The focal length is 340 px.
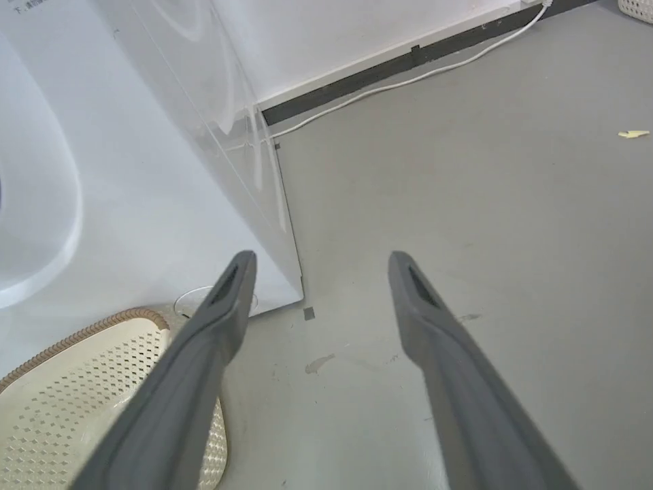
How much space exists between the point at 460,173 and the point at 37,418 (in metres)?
0.770

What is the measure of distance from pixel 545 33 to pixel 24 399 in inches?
47.37

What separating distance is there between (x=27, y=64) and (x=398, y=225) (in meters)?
0.504

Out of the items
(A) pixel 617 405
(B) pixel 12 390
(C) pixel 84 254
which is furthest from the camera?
(B) pixel 12 390

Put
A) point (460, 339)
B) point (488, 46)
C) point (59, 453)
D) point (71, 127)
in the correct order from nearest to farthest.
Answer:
1. point (460, 339)
2. point (71, 127)
3. point (59, 453)
4. point (488, 46)

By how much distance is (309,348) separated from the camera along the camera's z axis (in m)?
0.497

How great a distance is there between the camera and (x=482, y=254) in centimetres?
51.3

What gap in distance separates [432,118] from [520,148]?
18.5 centimetres

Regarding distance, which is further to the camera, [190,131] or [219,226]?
[219,226]

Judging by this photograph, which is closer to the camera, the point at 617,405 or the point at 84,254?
the point at 84,254

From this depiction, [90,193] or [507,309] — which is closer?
[90,193]

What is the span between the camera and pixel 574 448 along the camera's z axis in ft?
1.179

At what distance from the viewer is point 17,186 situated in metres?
0.277

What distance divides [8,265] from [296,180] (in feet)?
1.635

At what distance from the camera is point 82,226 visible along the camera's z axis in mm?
303

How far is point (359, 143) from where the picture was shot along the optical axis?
72.4cm

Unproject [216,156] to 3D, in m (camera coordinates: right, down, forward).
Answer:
(-0.105, -0.085, 0.312)

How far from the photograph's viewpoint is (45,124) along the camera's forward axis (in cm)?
24.2

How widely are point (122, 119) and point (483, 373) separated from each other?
0.903 ft

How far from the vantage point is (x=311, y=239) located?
61.5cm

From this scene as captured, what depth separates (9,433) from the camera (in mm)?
408

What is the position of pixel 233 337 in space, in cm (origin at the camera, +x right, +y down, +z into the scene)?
(-2.4, 2.3, 8.4)

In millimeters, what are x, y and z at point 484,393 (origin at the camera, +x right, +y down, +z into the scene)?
(31, 29, 67)
